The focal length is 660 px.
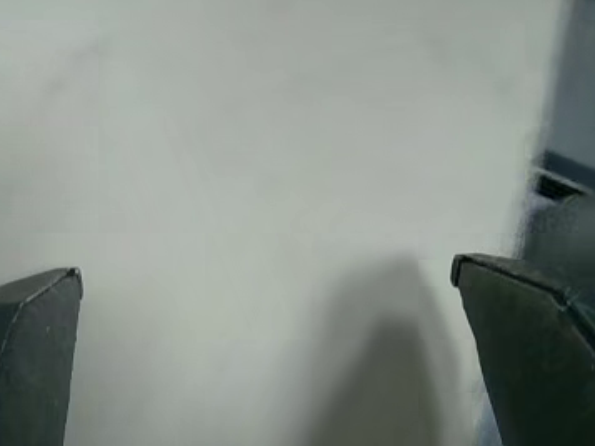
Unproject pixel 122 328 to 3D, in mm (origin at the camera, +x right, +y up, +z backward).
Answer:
(-29, -18, -106)

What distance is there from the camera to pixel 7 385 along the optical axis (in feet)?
0.222

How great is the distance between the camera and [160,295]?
111 millimetres

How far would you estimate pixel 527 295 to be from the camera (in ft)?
0.293

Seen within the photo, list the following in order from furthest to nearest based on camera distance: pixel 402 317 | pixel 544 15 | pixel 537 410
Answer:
1. pixel 544 15
2. pixel 402 317
3. pixel 537 410

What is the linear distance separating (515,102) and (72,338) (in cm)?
10.5

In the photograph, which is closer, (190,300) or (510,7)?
(190,300)

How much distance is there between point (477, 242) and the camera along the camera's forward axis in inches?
5.03

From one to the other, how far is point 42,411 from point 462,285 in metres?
0.065

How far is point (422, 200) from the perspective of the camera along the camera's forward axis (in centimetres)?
12.9

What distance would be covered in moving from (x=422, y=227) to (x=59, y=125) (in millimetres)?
71

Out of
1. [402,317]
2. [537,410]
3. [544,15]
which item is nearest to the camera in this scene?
[537,410]

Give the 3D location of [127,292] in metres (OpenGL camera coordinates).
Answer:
(-0.029, -0.012, -0.110)

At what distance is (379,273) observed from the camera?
121 mm

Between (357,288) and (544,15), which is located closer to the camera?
(357,288)

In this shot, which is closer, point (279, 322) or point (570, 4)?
point (279, 322)

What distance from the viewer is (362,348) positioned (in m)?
0.114

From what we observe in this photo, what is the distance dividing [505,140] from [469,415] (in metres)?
0.058

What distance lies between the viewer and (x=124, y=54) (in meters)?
0.131

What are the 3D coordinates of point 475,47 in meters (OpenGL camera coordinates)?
(0.041, 0.040, -0.157)

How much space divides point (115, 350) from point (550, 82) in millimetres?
112

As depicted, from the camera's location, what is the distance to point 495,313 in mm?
96
